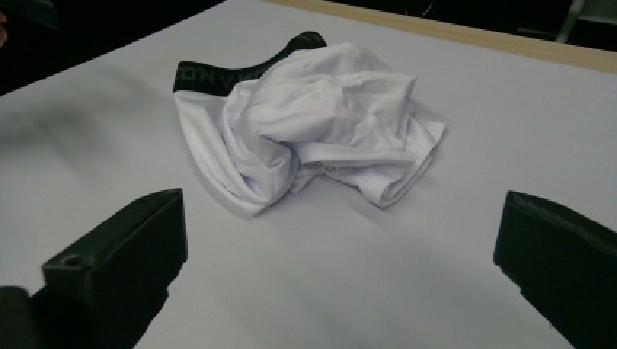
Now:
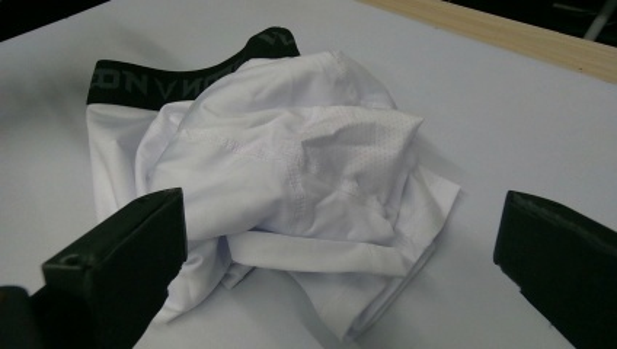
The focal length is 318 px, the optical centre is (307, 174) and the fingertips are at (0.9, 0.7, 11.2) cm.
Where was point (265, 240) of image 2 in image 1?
[324, 146]
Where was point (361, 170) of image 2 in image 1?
[379, 109]
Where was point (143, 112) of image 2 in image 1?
[211, 96]
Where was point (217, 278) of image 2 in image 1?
[289, 183]
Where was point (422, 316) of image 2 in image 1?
[429, 194]
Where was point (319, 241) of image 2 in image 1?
[357, 148]
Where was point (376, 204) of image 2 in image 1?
[391, 131]
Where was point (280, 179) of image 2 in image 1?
[332, 108]
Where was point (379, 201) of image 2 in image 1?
[392, 130]
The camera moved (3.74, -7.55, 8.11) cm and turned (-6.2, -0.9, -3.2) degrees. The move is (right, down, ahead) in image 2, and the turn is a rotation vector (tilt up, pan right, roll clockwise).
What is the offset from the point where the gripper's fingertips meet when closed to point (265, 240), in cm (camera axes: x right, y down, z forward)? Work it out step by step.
In image 1: (324, 146)
Lens distortion: small
With the camera's turn undone = (324, 146) rotated by (6.2, 0.9, 3.2) degrees = (332, 112)
Parallax in y = 112 - 240 = -128 px
Pixels from centre = 112 - 174 = -62 px
Depth = (focal length * move down - pixels from centre * move ahead) / parallax = (318 * (-7.55) - (-62) * 8.11) / (-128) = (-2400.9 - (-502.82)) / (-128) = -1898.08 / (-128) = 14.8 cm
Right of the camera = (x - centre x) * depth / focal length = (265 - 307) * 14.8 / 318 = -2.0 cm
Down from the camera = (y - centre y) * depth / focal length = (240 - 174) * 14.8 / 318 = 3.1 cm
Offset = (right, down, depth) - fingertips = (-2.0, 3.1, 14.8) - (0.9, 0.7, 11.2) = (-2.9, 2.4, 3.6) cm
Would the fingertips close on that exact spot? no
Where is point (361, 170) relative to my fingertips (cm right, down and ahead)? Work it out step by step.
In image 1: (379, 109)
Lens distortion: small
With the camera's turn undone = (379, 109) rotated by (6.2, 0.9, 3.2) degrees = (391, 76)
Parallax in y = 76 - 170 = -94 px
Pixels from centre = 76 - 174 = -98 px
Depth = (focal length * move down - pixels from centre * move ahead) / parallax = (318 * (-7.55) - (-98) * 8.11) / (-94) = (-2400.9 - (-794.78)) / (-94) = -1606.12 / (-94) = 17.1 cm
Right of the camera = (x - centre x) * depth / focal length = (361 - 307) * 17.1 / 318 = 2.9 cm
Down from the camera = (y - centre y) * depth / focal length = (170 - 174) * 17.1 / 318 = -0.2 cm
Offset = (right, down, depth) - fingertips = (2.9, -0.2, 17.1) - (0.9, 0.7, 11.2) = (2.0, -0.9, 5.9) cm
Would the fingertips close on that exact spot? no
